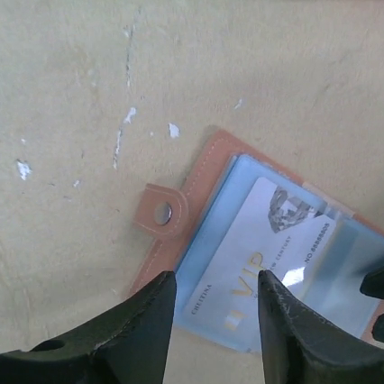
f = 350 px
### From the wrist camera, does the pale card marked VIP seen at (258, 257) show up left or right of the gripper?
Right.

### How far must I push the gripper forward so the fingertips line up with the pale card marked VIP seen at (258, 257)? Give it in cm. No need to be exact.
3 cm.

